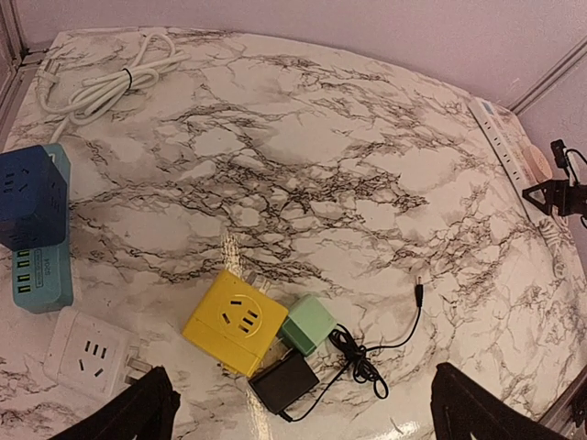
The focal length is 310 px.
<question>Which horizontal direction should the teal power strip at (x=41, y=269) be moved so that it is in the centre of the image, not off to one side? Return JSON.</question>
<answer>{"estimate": "right"}</answer>
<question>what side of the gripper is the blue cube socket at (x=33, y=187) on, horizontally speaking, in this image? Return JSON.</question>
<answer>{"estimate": "left"}</answer>
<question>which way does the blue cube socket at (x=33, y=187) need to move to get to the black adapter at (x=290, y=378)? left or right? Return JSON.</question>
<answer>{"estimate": "right"}</answer>
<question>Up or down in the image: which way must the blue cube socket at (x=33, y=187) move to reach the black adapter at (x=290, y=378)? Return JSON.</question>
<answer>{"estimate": "down"}</answer>
